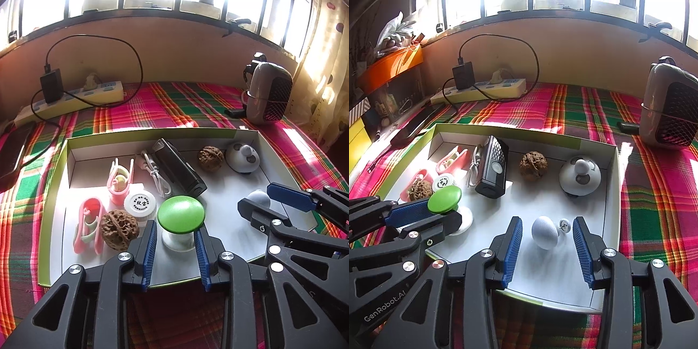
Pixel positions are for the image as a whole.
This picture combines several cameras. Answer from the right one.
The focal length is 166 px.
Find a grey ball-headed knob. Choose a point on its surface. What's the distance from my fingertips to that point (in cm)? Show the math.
Where the fingertips would meet: pixel (547, 225), depth: about 12.9 cm
Grey ball-headed knob: pixel (544, 232), depth: about 11.3 cm
Ahead = object depth - fingertip depth = 11.3 - 12.9 = -1.6 cm
Right of the fingertips: about -0.2 cm
Down from the fingertips: about 0.0 cm
Distance = sqrt(ahead^2 + right^2 + down^2) = sqrt((-1.6)^2 + (-0.2)^2 + 0.0^2) = 1.6 cm
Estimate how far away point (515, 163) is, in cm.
18.4
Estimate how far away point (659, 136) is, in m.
0.190
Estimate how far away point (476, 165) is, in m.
0.168
